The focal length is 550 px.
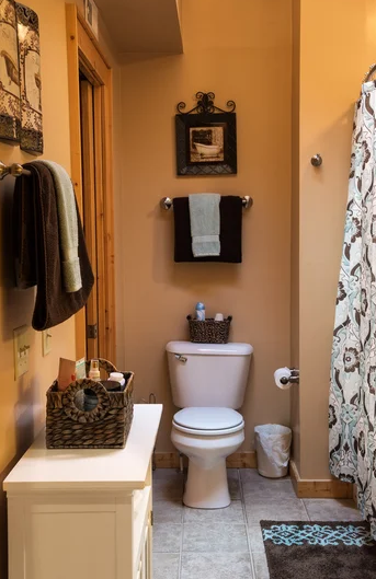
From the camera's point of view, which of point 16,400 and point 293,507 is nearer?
point 16,400

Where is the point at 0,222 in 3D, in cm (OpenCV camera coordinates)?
(-42, -15, 123)

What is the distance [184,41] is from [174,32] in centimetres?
32

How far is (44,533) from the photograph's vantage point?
47.8 inches

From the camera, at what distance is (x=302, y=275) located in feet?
9.06

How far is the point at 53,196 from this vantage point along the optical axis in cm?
126

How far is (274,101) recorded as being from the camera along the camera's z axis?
9.97ft

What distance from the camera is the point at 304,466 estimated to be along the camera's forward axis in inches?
111

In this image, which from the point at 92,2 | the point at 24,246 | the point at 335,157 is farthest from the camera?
the point at 335,157

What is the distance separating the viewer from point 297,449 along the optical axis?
2.91m

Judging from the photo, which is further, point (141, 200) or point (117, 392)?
point (141, 200)

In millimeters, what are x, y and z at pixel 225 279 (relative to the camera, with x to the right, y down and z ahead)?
(214, -57, 3143)

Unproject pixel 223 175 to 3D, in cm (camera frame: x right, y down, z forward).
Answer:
(20, -64, 309)

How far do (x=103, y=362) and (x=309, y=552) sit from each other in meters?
1.33

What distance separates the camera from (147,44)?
2.89m

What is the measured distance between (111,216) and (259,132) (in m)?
0.99

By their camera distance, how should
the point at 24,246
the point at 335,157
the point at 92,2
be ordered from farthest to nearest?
the point at 335,157, the point at 92,2, the point at 24,246

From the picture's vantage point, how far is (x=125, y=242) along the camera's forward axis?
10.3 feet

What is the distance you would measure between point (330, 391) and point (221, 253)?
3.00ft

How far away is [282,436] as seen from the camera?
9.90ft

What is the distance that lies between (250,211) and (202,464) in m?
1.38

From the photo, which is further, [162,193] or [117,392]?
[162,193]

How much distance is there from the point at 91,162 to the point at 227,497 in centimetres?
177
